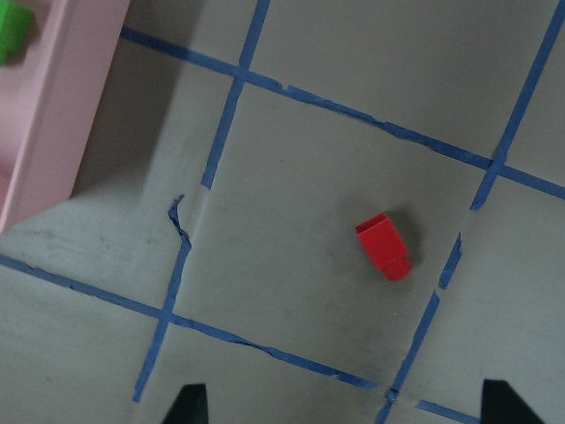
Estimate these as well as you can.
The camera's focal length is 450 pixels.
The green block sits 39 centimeters from the gripper's fingertips.
